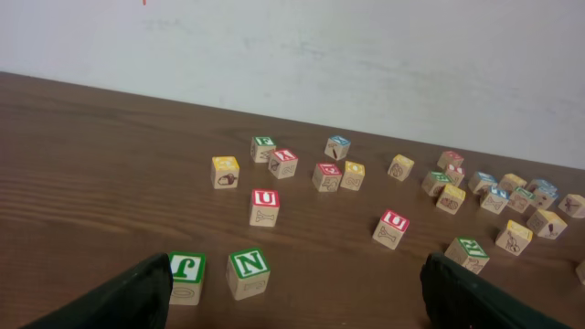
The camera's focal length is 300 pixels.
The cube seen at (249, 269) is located 7 inches from the end effector's fingertips.
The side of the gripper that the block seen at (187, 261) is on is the left.
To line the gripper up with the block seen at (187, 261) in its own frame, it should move 3 inches to the left and 4 inches down.
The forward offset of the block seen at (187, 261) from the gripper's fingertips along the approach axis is 5 inches.
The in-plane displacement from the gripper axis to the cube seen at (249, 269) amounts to 2 inches to the left and 5 inches down.
